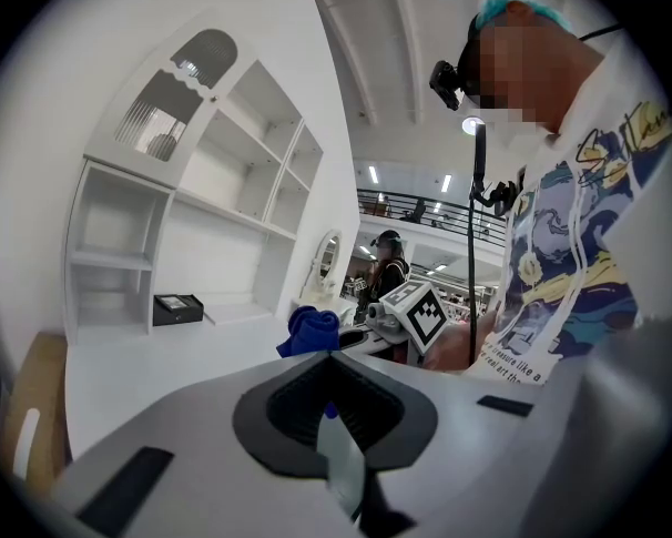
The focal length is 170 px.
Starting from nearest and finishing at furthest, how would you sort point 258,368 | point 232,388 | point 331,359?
1. point 232,388
2. point 258,368
3. point 331,359

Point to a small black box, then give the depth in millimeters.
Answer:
[177, 308], 504 millimeters

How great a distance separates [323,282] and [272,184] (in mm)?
1457

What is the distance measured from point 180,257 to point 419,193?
19.076 feet

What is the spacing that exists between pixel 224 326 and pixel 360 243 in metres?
4.525

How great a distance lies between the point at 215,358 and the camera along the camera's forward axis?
46.5 centimetres

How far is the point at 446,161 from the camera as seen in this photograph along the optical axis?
3.757 meters

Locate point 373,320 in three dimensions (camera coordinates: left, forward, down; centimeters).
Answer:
(-5.3, 23.2, 7.3)

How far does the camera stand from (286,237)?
102.7 centimetres

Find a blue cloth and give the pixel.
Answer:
(309, 332)

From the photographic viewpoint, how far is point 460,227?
12.592ft

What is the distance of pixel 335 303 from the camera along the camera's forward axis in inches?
78.66

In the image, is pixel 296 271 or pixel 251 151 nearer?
pixel 251 151

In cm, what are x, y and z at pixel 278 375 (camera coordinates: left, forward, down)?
(2.8, 7.1, 5.2)

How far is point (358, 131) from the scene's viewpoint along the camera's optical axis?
4176 mm

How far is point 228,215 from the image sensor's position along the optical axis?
644mm

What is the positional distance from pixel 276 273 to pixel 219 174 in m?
0.653

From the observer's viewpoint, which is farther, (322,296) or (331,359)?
(322,296)

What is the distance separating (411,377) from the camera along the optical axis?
7.0 centimetres
